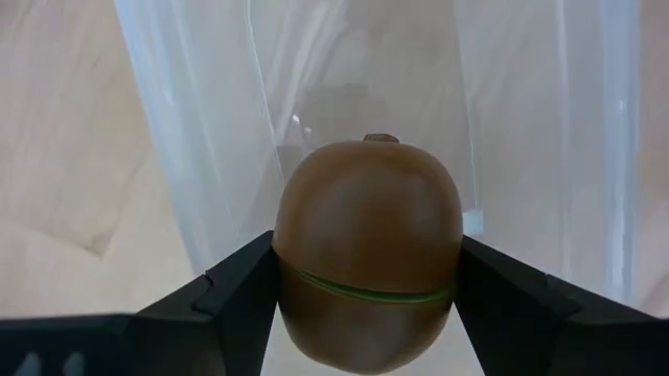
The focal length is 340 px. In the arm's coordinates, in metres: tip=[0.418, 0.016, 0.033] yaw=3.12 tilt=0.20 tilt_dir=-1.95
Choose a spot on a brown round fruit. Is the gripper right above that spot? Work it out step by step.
Brown round fruit: pixel (368, 251)
Going straight down, the gripper lands at: (368, 250)
Offset right in the picture ≈ -0.004 m
Offset up in the picture ≈ 0.009 m
Picture right, in the arm's axes = (cos(yaw), sin(yaw)) = (cos(3.12), sin(3.12)) = (-1.000, 0.022)
Picture up, in the arm's axes = (-sin(yaw), cos(yaw)) = (-0.022, -1.000)
Move = offset right · picture right + offset up · picture up = -0.004 · (-1.000, 0.022) + 0.009 · (-0.022, -1.000) = (0.004, -0.009) m
Target = tip + move = (0.418, 0.016) + (0.004, -0.009) = (0.422, 0.007) m
Distance to move = √(0.004² + (-0.009)²) = 0.010 m
Lined up (within 0.02 m)? 0.010 < 0.02, so yes
